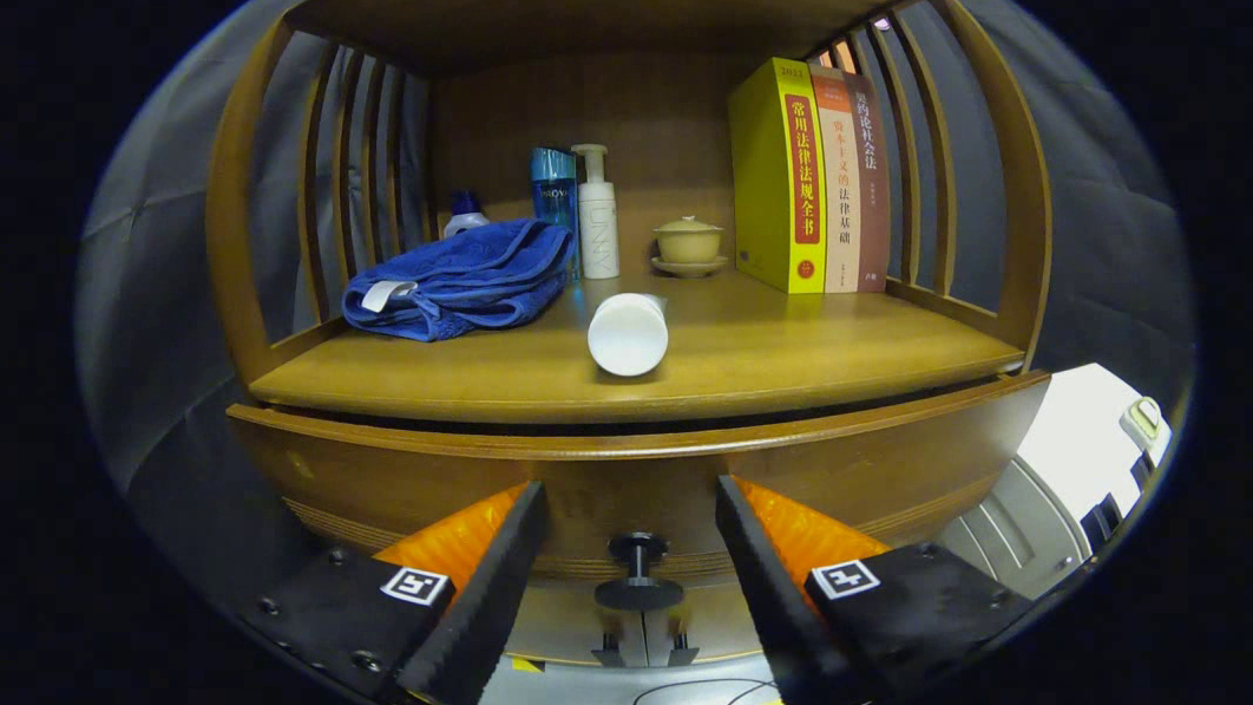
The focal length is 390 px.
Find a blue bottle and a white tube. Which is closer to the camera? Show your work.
Blue bottle: pixel (552, 195), depth ≈ 41.6 cm
White tube: pixel (629, 333), depth ≈ 18.1 cm
Comparison: 18.1 < 41.6
Closer to the camera: white tube
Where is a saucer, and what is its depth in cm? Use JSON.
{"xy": [690, 271], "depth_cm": 43.1}
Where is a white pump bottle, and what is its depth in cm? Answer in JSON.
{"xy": [596, 213], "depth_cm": 44.4}
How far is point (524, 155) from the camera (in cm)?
46.9
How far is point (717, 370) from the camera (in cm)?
19.3
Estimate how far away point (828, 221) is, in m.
0.326
